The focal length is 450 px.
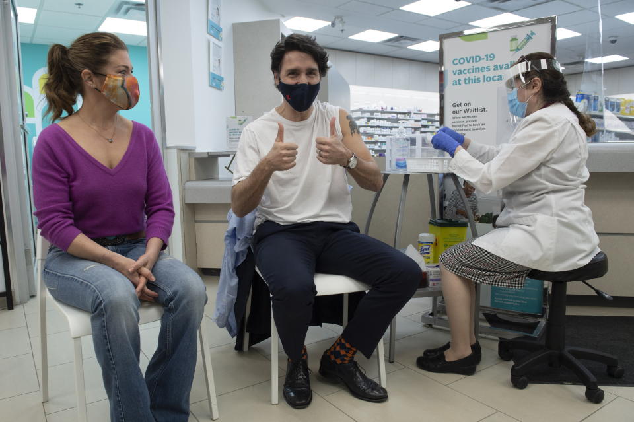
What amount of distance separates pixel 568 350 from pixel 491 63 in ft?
5.09

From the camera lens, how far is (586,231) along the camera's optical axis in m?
1.73

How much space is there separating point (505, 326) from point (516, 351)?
0.30m

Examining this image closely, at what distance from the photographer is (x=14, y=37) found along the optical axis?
306 centimetres

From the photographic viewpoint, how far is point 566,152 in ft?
5.56

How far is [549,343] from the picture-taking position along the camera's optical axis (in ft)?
6.15

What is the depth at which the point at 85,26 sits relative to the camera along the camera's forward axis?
6.83 metres

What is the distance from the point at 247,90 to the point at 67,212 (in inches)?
127

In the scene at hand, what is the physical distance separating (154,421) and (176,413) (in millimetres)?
148

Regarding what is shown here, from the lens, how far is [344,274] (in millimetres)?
1742

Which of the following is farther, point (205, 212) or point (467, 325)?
point (205, 212)

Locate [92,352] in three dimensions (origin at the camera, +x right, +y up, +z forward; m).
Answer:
(-1.13, -0.71, 2.25)

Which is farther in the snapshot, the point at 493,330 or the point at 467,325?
the point at 493,330

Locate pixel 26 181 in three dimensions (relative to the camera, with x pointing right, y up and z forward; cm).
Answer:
(-213, 21, 330)

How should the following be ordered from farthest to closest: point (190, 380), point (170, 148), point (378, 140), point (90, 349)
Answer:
point (378, 140), point (170, 148), point (90, 349), point (190, 380)

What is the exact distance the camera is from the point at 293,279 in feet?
5.16

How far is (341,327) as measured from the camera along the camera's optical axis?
253 cm

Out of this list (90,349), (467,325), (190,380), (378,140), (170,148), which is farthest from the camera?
(378,140)

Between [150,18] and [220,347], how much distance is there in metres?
2.61

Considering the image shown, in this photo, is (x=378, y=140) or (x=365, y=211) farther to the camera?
(x=378, y=140)

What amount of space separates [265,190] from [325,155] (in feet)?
1.07

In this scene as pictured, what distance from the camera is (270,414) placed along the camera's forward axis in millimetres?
1626

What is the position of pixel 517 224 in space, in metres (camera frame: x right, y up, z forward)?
(0.80, -0.05, 1.79)
